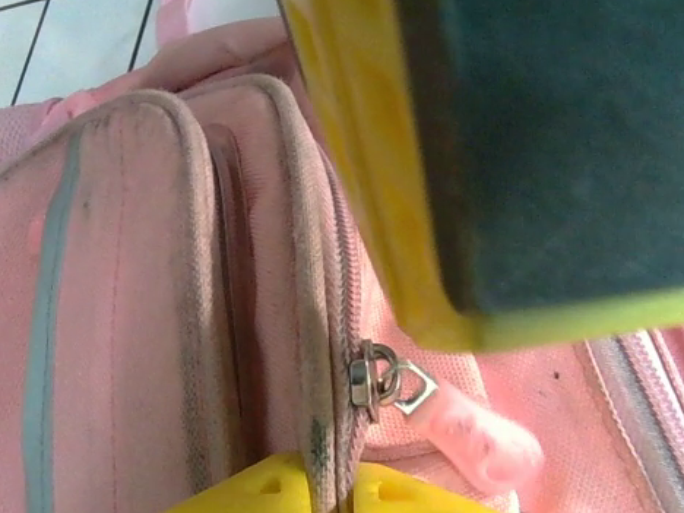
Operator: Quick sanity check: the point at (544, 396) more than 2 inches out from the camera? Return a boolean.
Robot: true
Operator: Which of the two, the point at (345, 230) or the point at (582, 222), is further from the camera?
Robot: the point at (345, 230)
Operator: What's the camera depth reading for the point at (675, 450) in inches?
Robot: 4.1 inches
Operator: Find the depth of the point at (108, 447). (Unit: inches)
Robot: 4.5 inches
